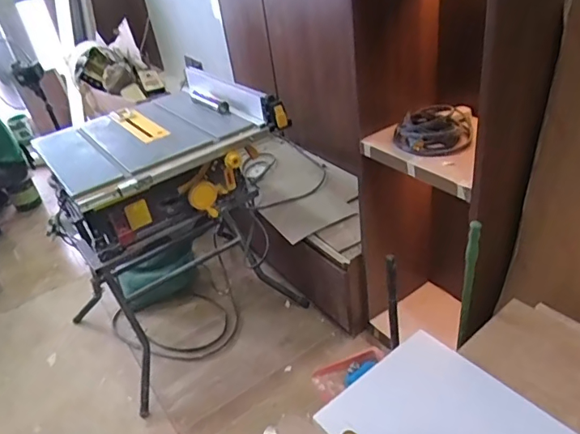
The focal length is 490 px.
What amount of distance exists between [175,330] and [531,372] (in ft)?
4.559

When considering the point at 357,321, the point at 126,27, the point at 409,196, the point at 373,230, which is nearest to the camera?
the point at 409,196

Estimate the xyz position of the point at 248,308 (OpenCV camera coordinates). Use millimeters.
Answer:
(-181, 396, 2115)

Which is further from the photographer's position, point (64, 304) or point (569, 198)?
point (64, 304)

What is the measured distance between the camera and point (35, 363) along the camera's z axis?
6.581ft

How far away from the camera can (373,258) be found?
1.721 meters

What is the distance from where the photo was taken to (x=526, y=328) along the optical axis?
1.151m

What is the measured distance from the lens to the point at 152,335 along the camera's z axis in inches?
78.60

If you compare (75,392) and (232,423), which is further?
(75,392)

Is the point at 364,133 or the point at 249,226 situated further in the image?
the point at 249,226

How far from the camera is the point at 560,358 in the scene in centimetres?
107.6

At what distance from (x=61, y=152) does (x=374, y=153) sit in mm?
1184

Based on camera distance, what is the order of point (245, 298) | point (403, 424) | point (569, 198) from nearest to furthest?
point (403, 424), point (569, 198), point (245, 298)

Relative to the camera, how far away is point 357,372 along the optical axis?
1.705 m

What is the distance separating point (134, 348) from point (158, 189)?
2.740ft

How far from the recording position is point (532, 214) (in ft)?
4.087

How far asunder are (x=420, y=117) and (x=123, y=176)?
89.2cm

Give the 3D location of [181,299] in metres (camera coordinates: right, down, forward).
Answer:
(-0.491, 0.377, 2.210)

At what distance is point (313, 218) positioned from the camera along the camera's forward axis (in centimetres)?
193.4

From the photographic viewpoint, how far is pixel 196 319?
2.047 metres

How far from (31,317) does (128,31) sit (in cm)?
151.1

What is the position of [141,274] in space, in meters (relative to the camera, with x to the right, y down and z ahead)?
(-0.651, 0.250, 2.133)

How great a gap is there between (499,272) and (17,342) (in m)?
2.014
